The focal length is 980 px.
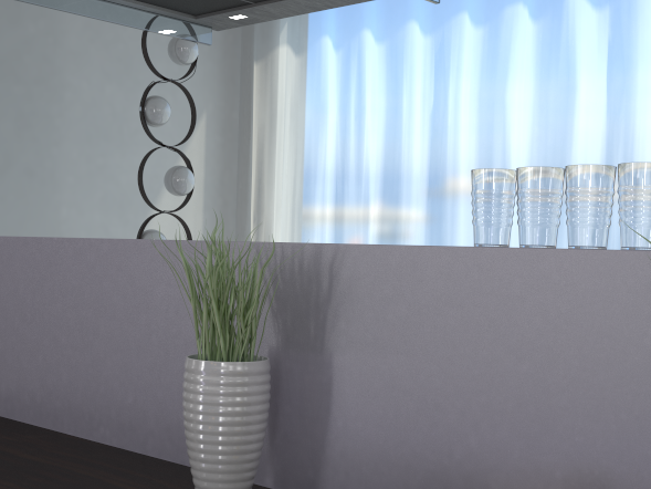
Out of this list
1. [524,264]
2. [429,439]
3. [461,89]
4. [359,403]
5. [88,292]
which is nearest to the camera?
[524,264]

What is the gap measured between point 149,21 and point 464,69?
2.34 meters

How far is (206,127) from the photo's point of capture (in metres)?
6.12

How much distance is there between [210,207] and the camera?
6.16 m

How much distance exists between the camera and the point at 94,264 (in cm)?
216

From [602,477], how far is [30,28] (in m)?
4.58

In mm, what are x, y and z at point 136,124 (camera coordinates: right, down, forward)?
(-1101, -697, 5733)

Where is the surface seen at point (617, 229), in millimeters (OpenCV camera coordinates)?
(1328, -67, 4479)

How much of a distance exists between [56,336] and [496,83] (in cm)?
324

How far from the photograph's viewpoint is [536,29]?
4743mm

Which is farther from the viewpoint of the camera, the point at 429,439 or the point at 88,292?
the point at 88,292

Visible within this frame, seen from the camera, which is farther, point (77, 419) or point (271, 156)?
point (271, 156)

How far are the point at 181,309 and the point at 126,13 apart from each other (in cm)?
144

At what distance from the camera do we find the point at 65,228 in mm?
5391

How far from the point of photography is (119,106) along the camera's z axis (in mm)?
5645

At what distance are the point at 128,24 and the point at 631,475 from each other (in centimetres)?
227

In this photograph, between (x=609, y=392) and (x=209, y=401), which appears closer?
(x=609, y=392)

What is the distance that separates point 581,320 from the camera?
1361 millimetres

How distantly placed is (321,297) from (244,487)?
1.14ft

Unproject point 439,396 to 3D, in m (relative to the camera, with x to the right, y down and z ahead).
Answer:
(0.18, 0.24, 1.52)

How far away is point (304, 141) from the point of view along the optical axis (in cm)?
581

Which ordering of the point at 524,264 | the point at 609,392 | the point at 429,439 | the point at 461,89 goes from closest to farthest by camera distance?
the point at 609,392, the point at 524,264, the point at 429,439, the point at 461,89

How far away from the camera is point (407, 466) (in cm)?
156
